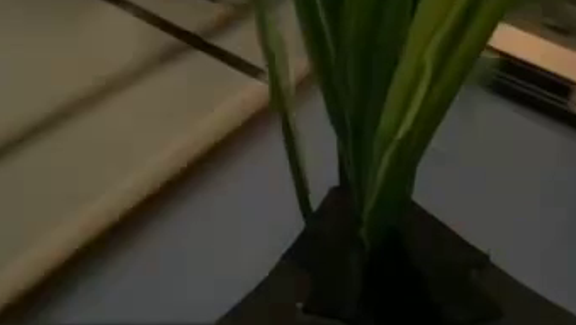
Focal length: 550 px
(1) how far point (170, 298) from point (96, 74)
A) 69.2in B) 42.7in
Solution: A
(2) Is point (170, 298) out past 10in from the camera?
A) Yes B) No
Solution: A
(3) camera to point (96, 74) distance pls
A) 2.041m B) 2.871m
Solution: A
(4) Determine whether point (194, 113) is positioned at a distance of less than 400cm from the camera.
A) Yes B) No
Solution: A
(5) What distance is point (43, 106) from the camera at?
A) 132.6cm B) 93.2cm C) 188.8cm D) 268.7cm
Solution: C
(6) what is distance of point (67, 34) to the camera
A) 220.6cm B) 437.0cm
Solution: A
